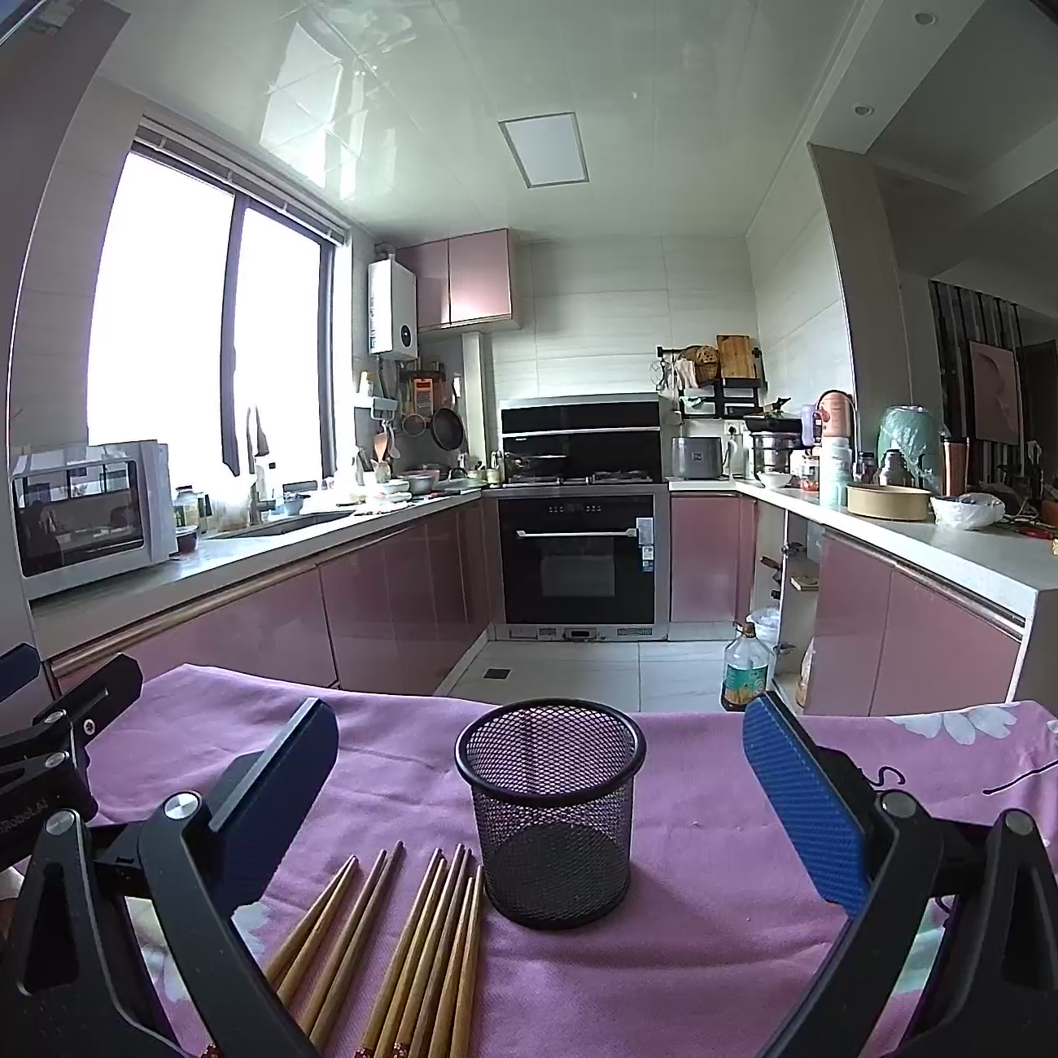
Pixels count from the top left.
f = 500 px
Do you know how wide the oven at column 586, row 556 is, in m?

0.81

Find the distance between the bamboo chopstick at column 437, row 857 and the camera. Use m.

0.25

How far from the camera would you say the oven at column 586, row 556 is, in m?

2.39

